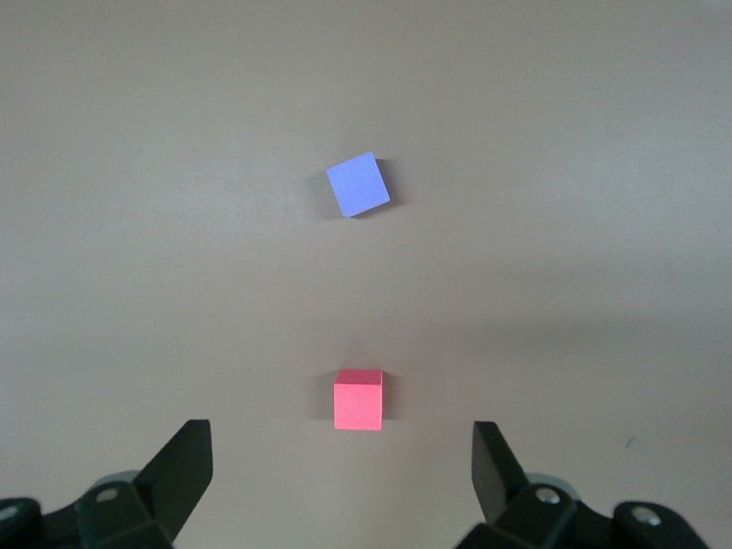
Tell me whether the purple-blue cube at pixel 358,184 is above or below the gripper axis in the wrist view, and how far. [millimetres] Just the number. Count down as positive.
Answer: -143
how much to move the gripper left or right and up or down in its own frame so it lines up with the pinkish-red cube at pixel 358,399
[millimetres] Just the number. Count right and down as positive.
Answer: [-5, 129]
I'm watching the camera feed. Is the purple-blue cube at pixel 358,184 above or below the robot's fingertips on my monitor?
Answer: above
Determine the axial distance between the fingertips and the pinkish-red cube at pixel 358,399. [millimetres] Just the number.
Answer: 399
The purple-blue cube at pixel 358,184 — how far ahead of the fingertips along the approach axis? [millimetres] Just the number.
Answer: 386
